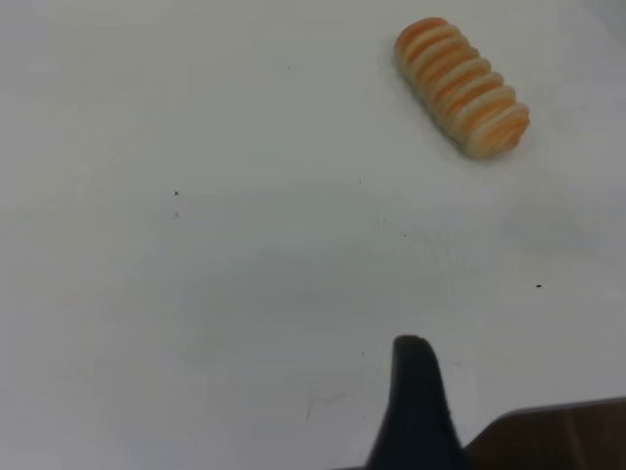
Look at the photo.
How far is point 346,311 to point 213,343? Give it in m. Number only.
0.101
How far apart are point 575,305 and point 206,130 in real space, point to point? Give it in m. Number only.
0.335
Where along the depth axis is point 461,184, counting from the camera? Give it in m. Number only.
0.504
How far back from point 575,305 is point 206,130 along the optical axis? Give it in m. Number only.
0.076
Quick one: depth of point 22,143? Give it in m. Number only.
0.524
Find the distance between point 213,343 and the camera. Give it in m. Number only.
0.441
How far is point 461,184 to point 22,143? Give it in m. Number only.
0.378
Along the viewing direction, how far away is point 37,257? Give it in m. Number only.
0.475
